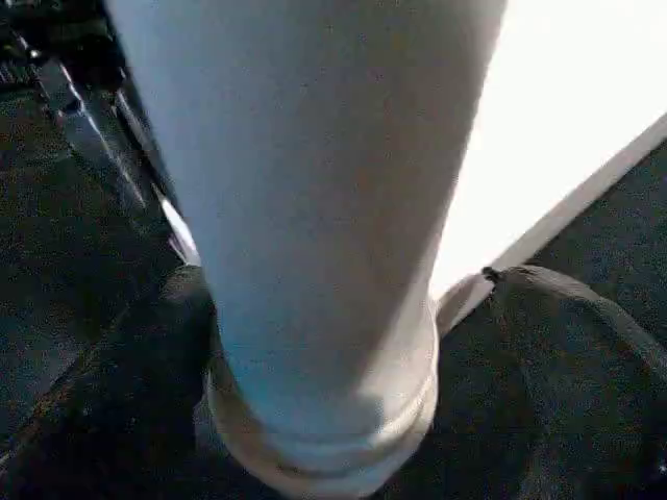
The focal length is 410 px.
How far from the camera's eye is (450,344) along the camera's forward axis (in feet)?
0.53

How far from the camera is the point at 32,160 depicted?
0.21 m

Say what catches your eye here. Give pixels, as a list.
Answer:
- tube (314, 208)

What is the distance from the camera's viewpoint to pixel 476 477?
13.4cm
